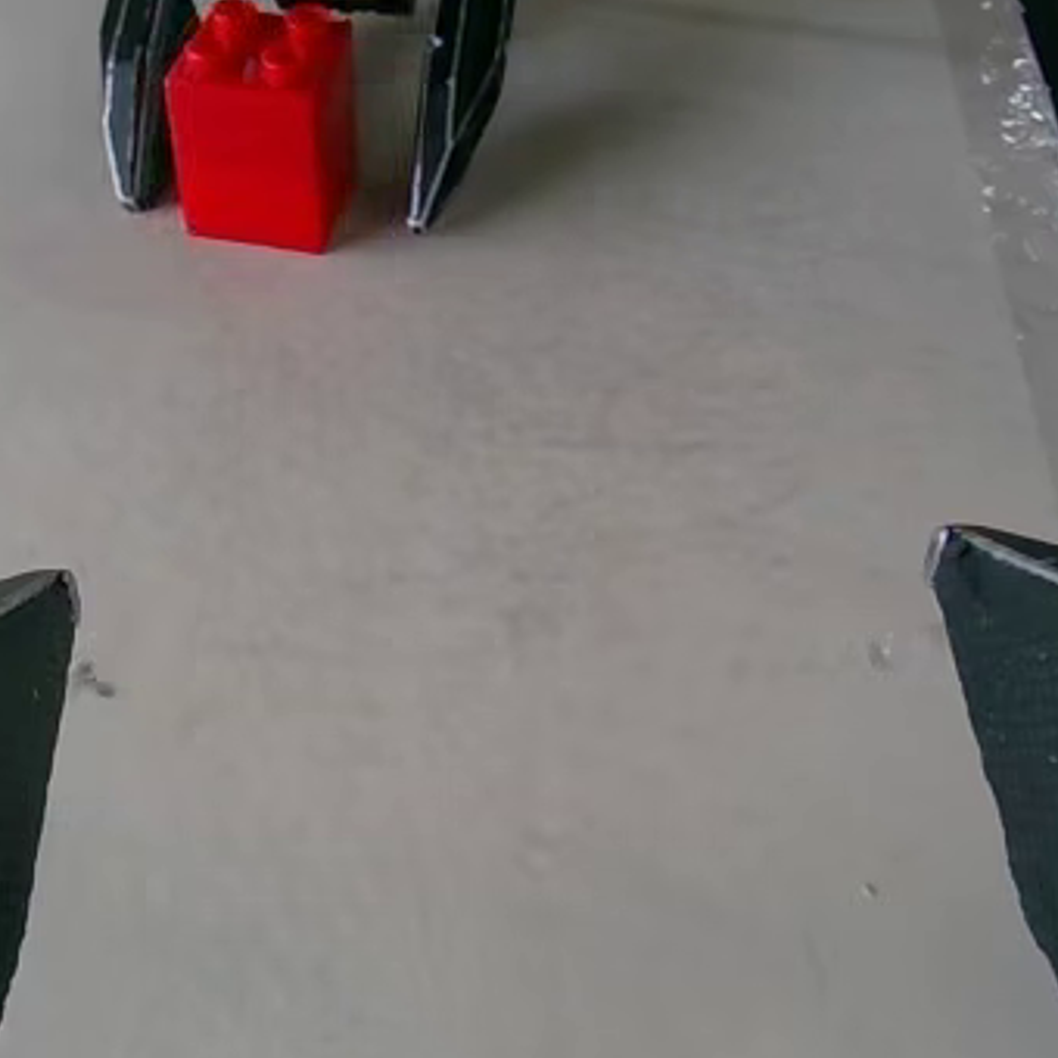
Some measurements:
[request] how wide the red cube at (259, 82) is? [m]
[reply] 0.037 meters
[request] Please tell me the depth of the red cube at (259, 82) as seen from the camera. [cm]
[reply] 23.7 centimeters
